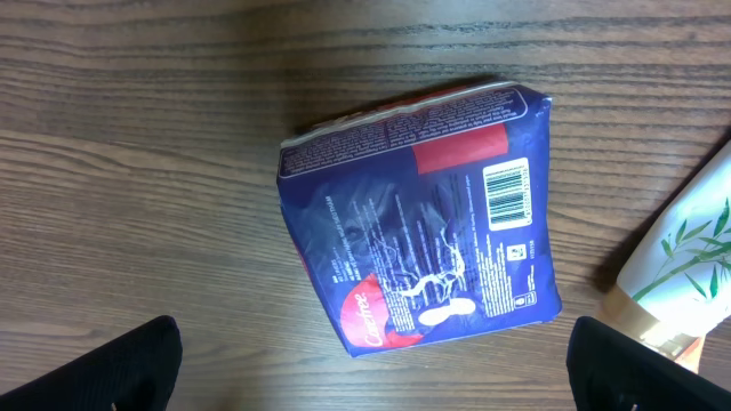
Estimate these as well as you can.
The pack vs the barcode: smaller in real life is the barcode.
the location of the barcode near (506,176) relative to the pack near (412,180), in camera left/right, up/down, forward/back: 4 centimeters right, 0 centimeters up and 0 centimeters back
